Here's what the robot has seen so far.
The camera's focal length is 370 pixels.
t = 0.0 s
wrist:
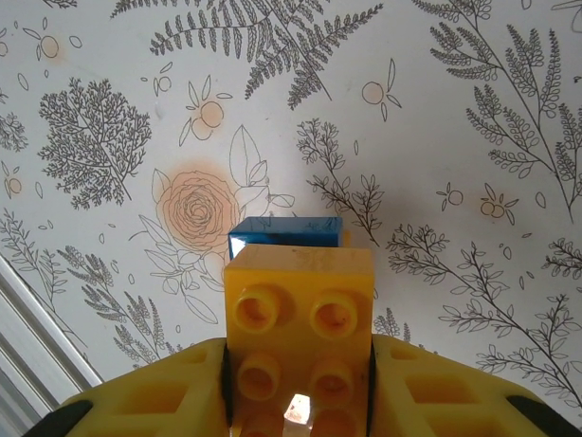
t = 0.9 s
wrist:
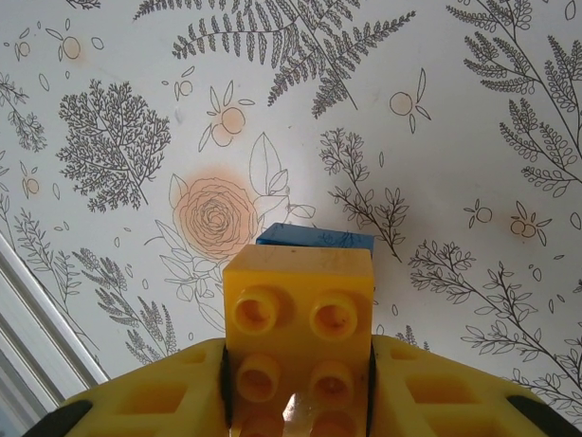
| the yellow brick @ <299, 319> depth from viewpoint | 78 mm |
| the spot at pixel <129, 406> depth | 68 mm |
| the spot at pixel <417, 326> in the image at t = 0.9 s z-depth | 156 mm |
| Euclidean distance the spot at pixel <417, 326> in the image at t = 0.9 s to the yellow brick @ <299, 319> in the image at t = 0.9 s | 96 mm |
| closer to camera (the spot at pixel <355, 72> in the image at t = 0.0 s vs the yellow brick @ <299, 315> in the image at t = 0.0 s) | the yellow brick @ <299, 315> in the image at t = 0.0 s |
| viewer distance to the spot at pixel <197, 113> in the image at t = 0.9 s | 156 mm |
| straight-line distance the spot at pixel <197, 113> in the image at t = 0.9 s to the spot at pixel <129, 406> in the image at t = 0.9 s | 119 mm |
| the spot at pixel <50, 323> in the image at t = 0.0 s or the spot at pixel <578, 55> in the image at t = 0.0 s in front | the spot at pixel <578, 55> in the image at t = 0.0 s |
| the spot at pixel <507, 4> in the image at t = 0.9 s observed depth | 121 mm |
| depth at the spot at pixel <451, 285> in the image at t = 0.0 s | 154 mm |
